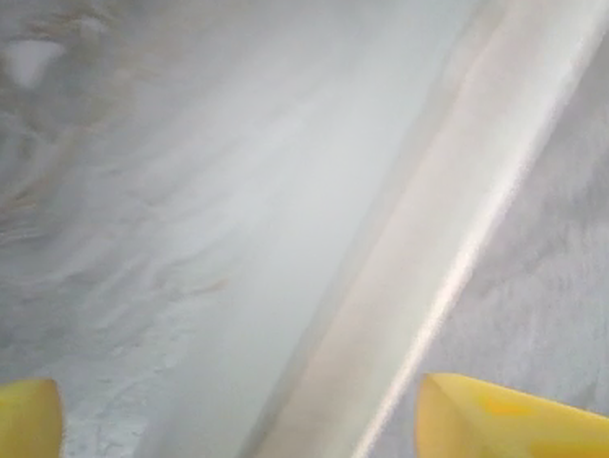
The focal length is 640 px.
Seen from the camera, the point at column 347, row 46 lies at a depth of 24.0 centimetres.
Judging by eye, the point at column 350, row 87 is 24.1 centimetres from the camera.
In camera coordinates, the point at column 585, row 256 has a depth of 24.7 centimetres.
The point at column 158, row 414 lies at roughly 23.7 centimetres from the camera.
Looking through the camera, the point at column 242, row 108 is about 23.8 centimetres away.
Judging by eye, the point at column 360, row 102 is 24.1 centimetres from the camera.
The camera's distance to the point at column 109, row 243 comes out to 23.5 centimetres.
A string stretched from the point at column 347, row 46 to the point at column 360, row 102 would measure 2.2 centimetres.
